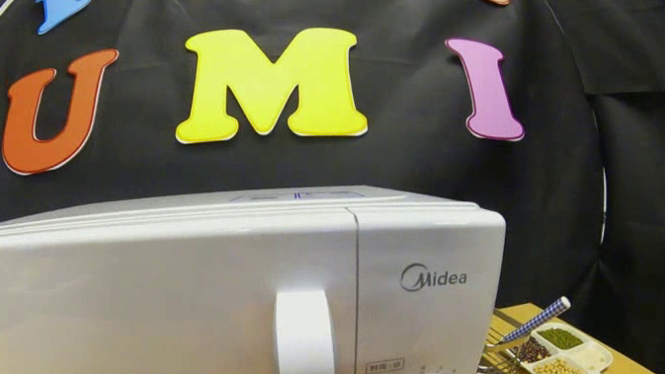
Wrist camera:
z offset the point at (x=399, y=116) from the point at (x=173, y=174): 9 centimeters.
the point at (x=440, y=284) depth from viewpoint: 12 centimeters.
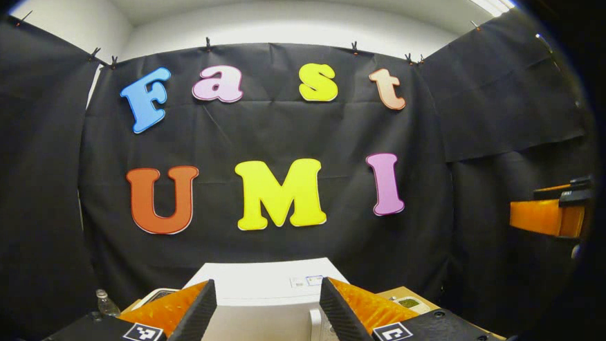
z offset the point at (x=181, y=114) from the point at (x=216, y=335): 47 centimeters.
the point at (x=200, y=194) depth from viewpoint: 74 centimeters.
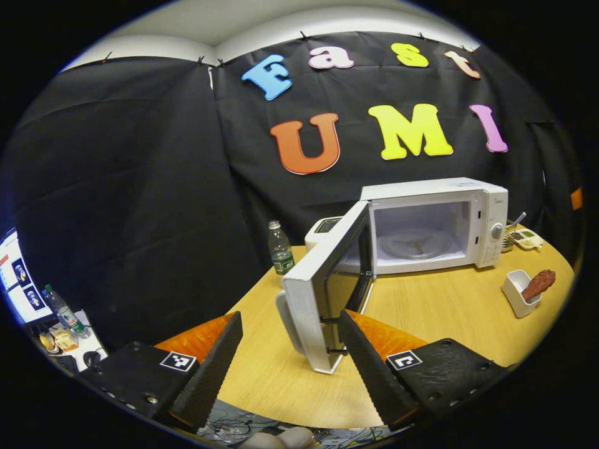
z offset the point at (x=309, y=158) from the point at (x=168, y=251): 18 centimeters.
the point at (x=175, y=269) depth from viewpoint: 64 centimeters.
